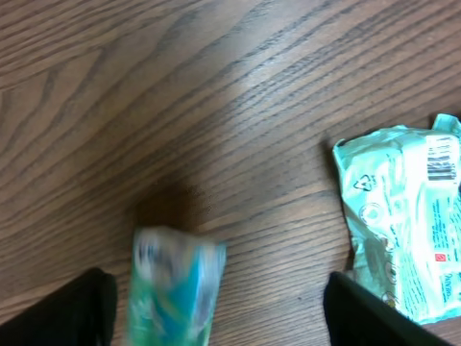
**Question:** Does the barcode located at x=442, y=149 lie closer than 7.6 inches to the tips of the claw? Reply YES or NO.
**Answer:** YES

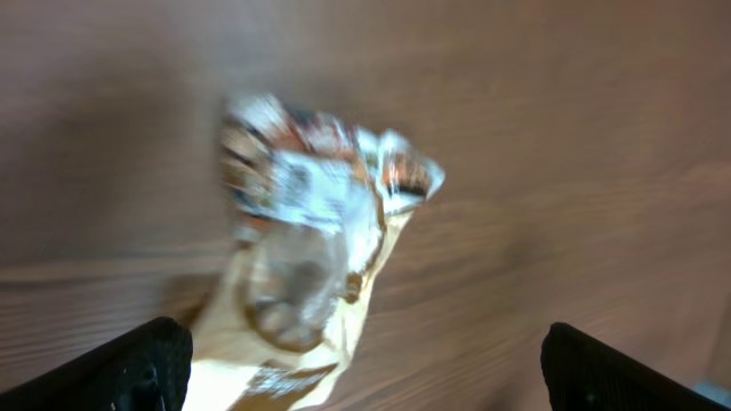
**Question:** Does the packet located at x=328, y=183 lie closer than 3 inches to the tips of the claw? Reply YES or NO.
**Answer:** NO

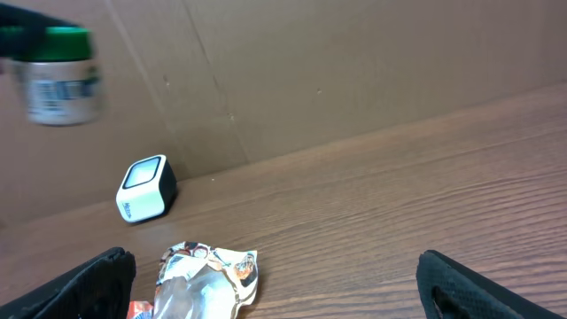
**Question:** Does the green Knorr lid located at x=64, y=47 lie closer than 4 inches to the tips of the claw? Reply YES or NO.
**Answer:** NO

